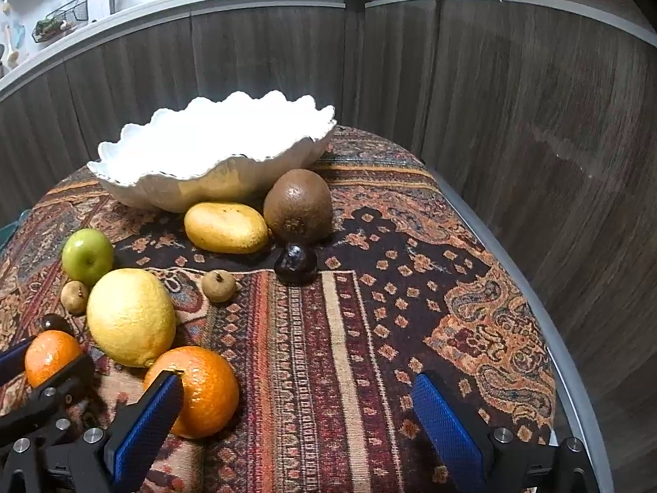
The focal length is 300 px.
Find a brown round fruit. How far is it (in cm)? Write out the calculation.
Position in the image: (217, 284)
Opposite edges: (211, 270), (226, 300)
Size in the image = sqrt((226 - 211)^2 + (300 - 270)^2) = 34 px
True size ≈ 2.2 cm
Depth = focal length * true size / size in the image = 300 * 2.2 / 34 = 19.4 cm
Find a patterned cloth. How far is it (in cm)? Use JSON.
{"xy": [326, 480], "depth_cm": 12.0}
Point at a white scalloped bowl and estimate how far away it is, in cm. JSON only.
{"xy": [193, 163], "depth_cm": 34.4}
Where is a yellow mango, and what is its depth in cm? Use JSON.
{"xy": [217, 227], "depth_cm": 20.9}
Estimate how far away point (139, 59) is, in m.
0.527
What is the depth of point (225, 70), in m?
0.611
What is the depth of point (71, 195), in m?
0.327
